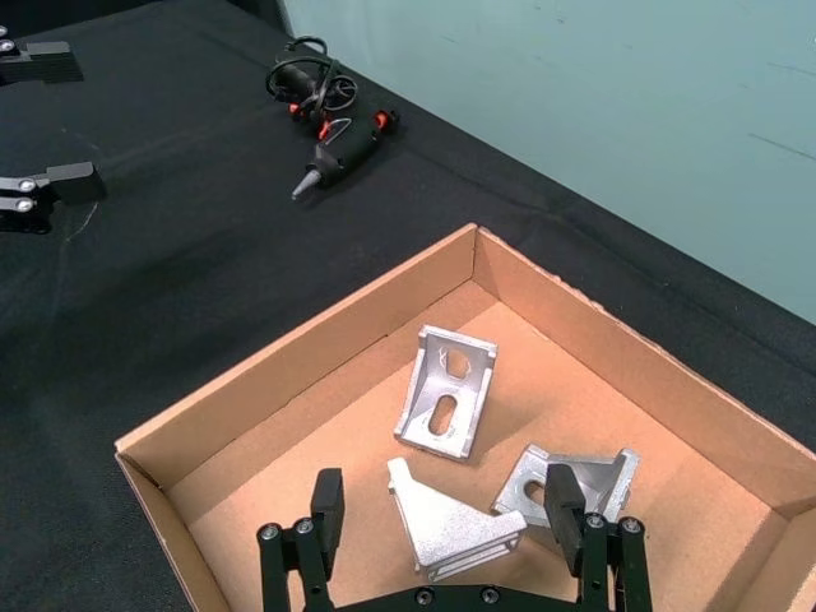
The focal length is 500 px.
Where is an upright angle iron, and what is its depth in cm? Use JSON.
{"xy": [444, 393], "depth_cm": 24.2}
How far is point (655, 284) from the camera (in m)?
0.296
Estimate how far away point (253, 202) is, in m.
0.355
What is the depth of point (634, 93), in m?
0.553
